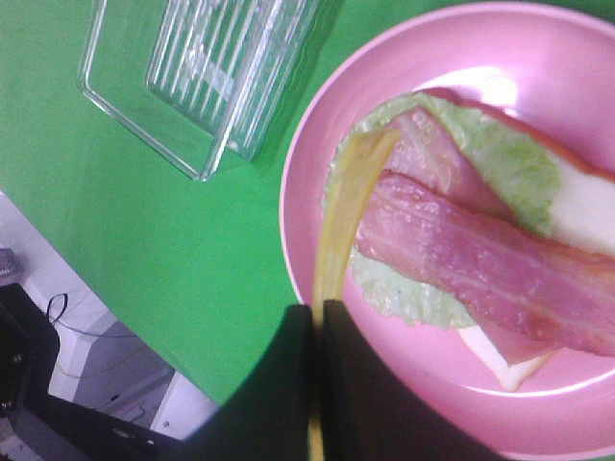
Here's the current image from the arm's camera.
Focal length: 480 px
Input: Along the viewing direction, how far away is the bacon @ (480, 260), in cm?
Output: The camera is 22 centimeters from the bacon @ (480, 260).
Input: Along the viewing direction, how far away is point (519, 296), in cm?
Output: The camera is 21 centimeters from point (519, 296).
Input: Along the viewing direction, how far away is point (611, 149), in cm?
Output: The camera is 21 centimeters from point (611, 149).
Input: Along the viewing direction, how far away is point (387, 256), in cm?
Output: The camera is 25 centimeters from point (387, 256).
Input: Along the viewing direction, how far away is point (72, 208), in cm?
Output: The camera is 46 centimeters from point (72, 208).
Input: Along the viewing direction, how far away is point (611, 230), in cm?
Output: The camera is 19 centimeters from point (611, 230).
